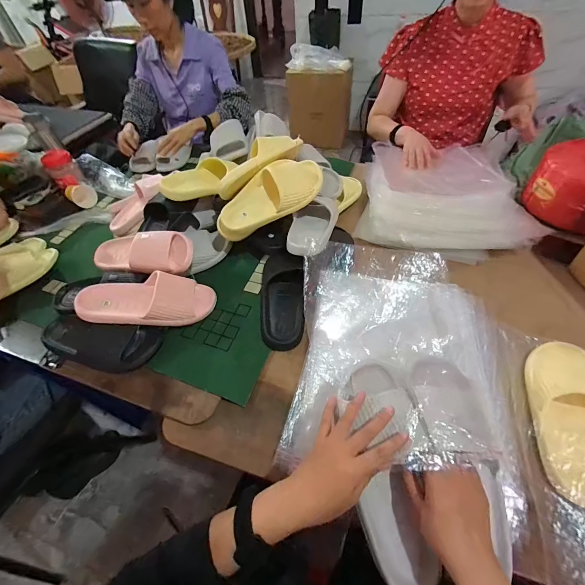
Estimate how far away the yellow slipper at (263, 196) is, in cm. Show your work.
Edge pixels: (216, 223), (321, 169)
Real size parallel to the image plane ≈ 27.7 cm
Size in the image = √((321 − 216)² + (223 − 169)²) = 118 px
Focal length ≈ 290 px
Depth = focal length × real size ÷ size in the image = 290 × 27.7 ÷ 118 = 68.1 cm
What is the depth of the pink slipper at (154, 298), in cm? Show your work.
Edge pixels: (77, 294), (216, 302)
Real size parallel to the image plane ≈ 28.9 cm
Size in the image = √((216 − 77)² + (302 − 294)²) = 139 px
Depth = focal length × real size ÷ size in the image = 290 × 28.9 ÷ 139 = 60.3 cm
